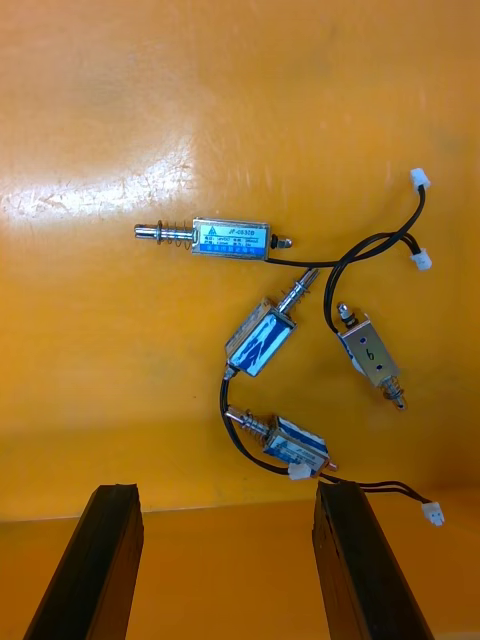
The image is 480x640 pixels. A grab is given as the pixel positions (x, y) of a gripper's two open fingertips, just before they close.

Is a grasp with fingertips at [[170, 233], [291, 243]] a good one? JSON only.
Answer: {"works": true}

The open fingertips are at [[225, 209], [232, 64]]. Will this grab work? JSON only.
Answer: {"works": false, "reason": "finger_hits_object"}

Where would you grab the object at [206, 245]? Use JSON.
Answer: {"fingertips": [[226, 280], [236, 191]]}

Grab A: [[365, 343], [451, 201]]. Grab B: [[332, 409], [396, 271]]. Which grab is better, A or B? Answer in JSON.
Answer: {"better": "B", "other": "finger_hits_object"}

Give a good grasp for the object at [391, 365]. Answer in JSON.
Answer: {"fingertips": [[314, 398], [381, 262]]}

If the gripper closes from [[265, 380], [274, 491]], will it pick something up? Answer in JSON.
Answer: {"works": false, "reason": "blocked"}

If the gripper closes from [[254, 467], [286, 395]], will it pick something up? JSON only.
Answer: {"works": true}

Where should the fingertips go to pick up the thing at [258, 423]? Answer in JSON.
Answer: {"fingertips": [[255, 462], [288, 401]]}

